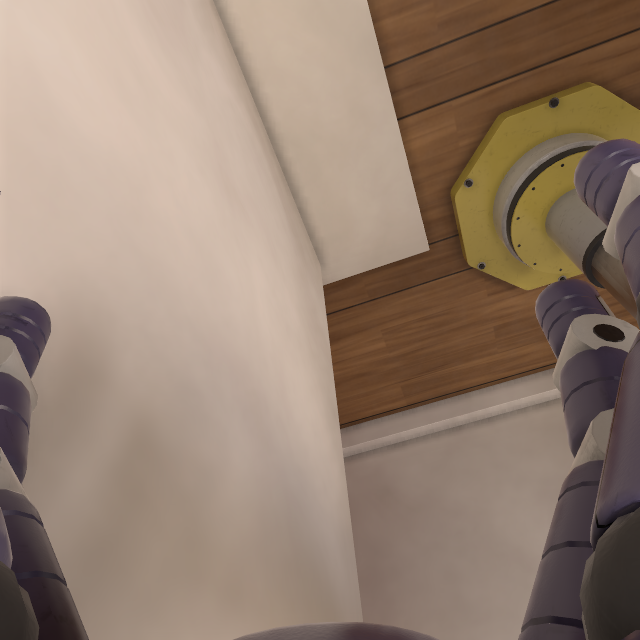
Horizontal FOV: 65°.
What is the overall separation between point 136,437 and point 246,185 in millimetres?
609

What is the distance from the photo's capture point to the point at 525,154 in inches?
52.75

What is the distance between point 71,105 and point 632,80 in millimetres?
1437

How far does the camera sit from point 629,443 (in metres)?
0.07

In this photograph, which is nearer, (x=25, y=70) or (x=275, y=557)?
(x=25, y=70)

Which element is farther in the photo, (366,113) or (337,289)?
(337,289)

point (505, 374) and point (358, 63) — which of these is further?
point (505, 374)

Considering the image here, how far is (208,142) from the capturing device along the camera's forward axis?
0.69 metres

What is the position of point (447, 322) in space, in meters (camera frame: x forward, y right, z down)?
(1.713, 0.435, 0.009)

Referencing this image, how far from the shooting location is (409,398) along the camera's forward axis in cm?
191.3

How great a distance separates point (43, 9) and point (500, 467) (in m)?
1.70

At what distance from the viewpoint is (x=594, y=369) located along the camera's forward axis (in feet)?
0.55

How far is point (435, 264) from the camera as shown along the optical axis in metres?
1.58

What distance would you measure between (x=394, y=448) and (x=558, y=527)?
1826 mm

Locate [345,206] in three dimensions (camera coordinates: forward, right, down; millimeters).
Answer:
(1396, 71, -315)

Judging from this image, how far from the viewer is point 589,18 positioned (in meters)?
1.21

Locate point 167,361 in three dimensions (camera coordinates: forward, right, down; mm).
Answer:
(373, -113, 31)

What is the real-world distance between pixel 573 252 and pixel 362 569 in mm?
1118

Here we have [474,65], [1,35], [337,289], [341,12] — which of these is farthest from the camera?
[337,289]

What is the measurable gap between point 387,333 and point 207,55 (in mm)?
1086

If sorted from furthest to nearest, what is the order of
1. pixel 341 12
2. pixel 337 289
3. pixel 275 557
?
pixel 337 289, pixel 341 12, pixel 275 557

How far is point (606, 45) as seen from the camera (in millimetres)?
1244

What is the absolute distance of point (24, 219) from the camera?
26.7 cm
